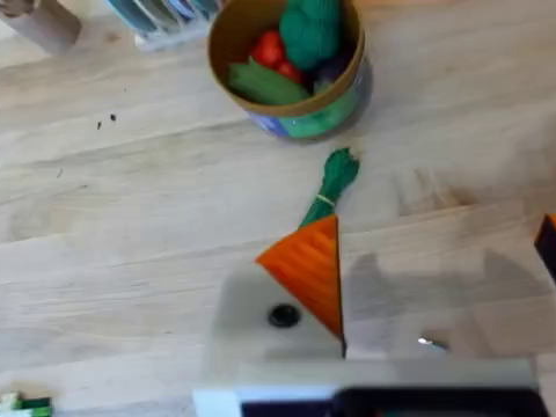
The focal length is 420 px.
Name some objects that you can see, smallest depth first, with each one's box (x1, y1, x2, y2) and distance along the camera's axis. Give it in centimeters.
- green toy vegetable: [279, 0, 341, 71], 36.5 cm
- green toy vegetable: [228, 59, 309, 105], 38.6 cm
- purple toy eggplant: [313, 53, 351, 93], 38.6 cm
- red toy tomato: [251, 30, 285, 70], 39.6 cm
- red toy tomato: [276, 60, 302, 83], 39.9 cm
- green toy vegetable: [300, 148, 360, 227], 40.0 cm
- brown cup: [209, 0, 368, 139], 40.0 cm
- white dish rack: [134, 0, 214, 52], 49.2 cm

